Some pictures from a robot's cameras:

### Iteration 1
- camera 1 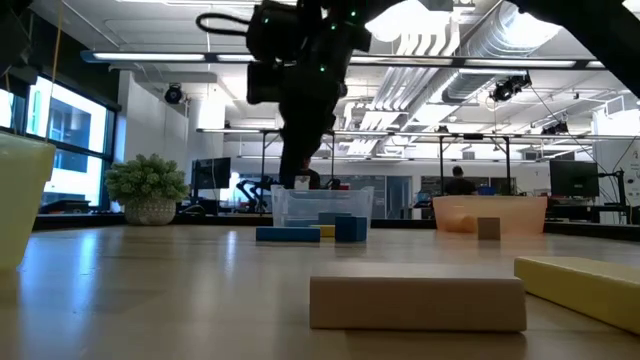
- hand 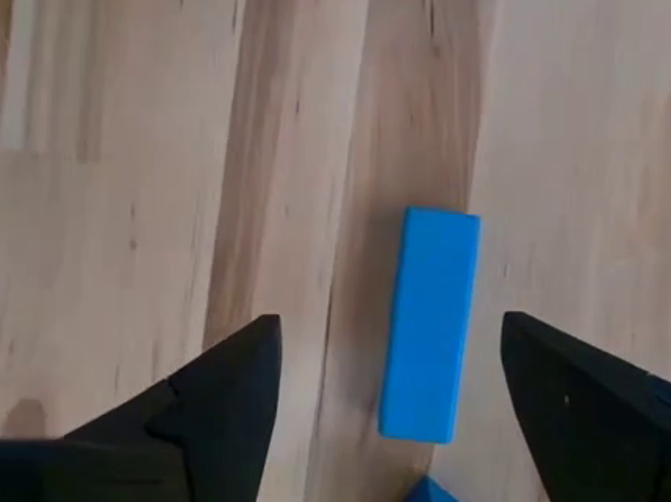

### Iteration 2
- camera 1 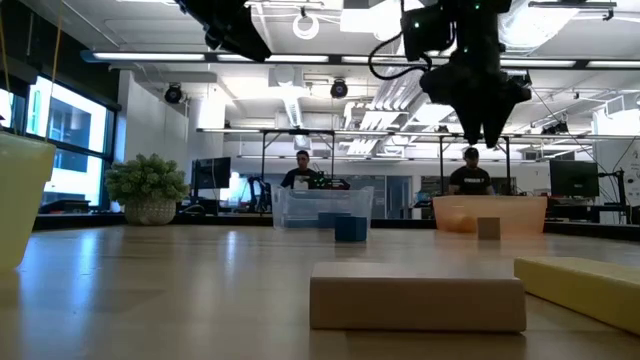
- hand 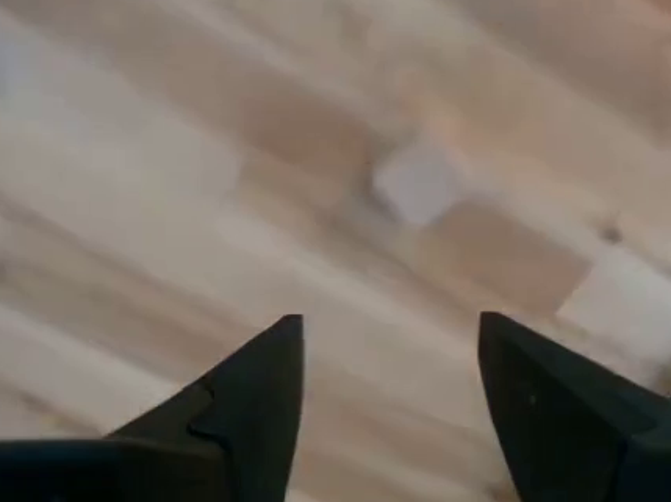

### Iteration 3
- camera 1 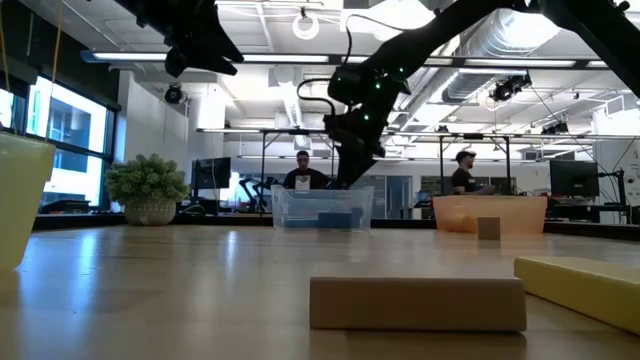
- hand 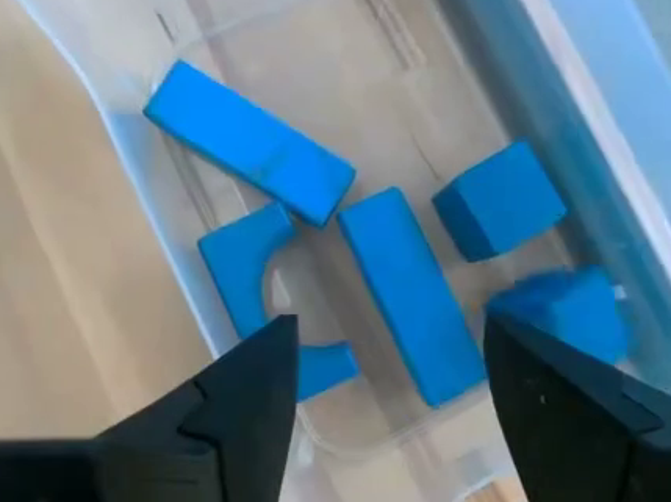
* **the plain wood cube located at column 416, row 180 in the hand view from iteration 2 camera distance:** 23 cm.
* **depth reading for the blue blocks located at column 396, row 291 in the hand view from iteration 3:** 18 cm.
